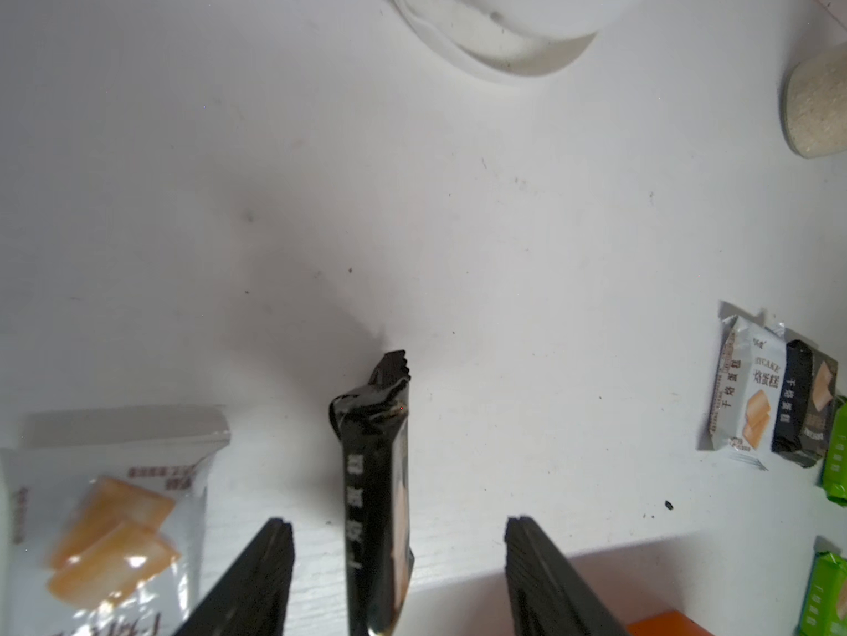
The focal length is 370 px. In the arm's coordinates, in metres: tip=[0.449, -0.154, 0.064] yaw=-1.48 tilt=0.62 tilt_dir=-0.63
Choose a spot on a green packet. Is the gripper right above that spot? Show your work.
Green packet: pixel (834, 590)
Where the gripper would land: (346, 464)
Error right in the picture ≈ 0.372 m
Error up in the picture ≈ -0.143 m
Picture right, in the arm's axes = (cos(yaw), sin(yaw)) = (cos(-1.48), sin(-1.48)) = (0.091, -0.996)
Picture up, in the arm's axes = (-sin(yaw), cos(yaw)) = (0.996, 0.091)
Move = error right × picture right + error up × picture up = 0.372 × (0.091, -0.996) + (-0.143) × (0.996, 0.091) = (-0.109, -0.384) m
Goal = tip + move = (0.449, -0.154) + (-0.109, -0.384) = (0.340, -0.538) m
Length of the move = √((-0.109)² + (-0.384)²) = 0.399 m
Lined up (within 0.02 m)? 0.399 ≥ 0.02, so no
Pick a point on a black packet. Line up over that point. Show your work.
Black packet: pixel (808, 391)
Where the gripper would land: (346, 464)
Error right in the picture ≈ 0.315 m
Error up in the picture ≈ 0.002 m
Picture right, in the arm's axes = (cos(yaw), sin(yaw)) = (cos(-1.48), sin(-1.48)) = (0.091, -0.996)
Picture up, in the arm's axes = (-sin(yaw), cos(yaw)) = (0.996, 0.091)
Move = error right × picture right + error up × picture up = 0.315 × (0.091, -0.996) + 0.002 × (0.996, 0.091) = (0.031, -0.314) m
Goal = tip + move = (0.449, -0.154) + (0.031, -0.314) = (0.480, -0.468) m
Length of the move = √(0.031² + (-0.314)²) = 0.316 m
Lined up before the move (within 0.02 m)? 0.316 ≥ 0.02, so no
